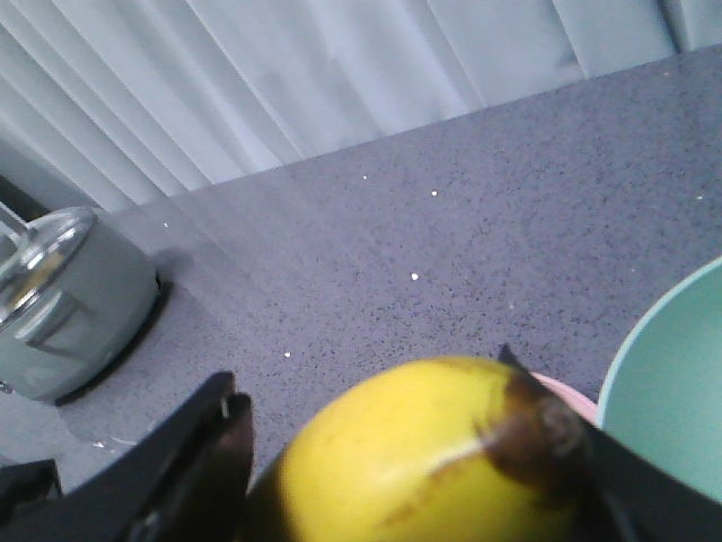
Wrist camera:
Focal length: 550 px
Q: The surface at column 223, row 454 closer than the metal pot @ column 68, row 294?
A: yes
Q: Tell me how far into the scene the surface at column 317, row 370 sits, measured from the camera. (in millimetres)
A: 502 mm
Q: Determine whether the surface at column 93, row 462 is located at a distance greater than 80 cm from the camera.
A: no
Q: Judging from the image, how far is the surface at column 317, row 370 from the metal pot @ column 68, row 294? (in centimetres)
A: 37.5 cm
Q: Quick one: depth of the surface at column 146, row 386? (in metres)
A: 0.663 m
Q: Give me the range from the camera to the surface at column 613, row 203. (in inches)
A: 17.3 in
